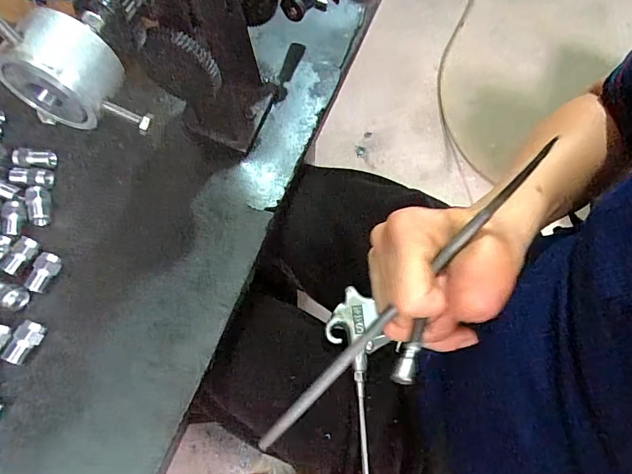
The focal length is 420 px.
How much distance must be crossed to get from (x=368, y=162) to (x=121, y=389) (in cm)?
87.6

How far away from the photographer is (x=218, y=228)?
0.345m

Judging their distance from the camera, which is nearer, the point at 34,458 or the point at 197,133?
the point at 34,458

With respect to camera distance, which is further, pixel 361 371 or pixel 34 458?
pixel 361 371

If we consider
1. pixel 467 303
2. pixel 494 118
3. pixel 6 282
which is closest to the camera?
pixel 467 303

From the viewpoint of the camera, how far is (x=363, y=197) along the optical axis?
1.439 ft

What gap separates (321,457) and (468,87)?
3.604ft

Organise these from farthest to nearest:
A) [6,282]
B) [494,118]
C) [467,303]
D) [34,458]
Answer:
[494,118]
[6,282]
[34,458]
[467,303]

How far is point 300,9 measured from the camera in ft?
1.228

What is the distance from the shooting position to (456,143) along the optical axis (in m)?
1.095

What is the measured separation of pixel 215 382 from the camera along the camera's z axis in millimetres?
392

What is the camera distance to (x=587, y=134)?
1.030 feet

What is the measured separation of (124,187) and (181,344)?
0.148 m

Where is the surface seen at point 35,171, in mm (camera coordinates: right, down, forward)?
(-230, -54, 345)

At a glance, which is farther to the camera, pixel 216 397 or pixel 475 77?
pixel 475 77

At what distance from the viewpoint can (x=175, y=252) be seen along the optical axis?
339mm

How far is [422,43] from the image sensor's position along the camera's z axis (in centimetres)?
131.1

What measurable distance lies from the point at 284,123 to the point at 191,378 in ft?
0.773

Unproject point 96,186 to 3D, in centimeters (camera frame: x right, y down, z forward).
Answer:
(-18.9, -4.4, 36.2)

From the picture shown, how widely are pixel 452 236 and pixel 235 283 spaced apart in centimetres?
18.1

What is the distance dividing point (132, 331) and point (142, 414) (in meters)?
0.059

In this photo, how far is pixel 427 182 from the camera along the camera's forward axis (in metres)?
1.073

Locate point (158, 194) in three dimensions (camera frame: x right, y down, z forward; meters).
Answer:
(-0.134, -0.036, 0.357)
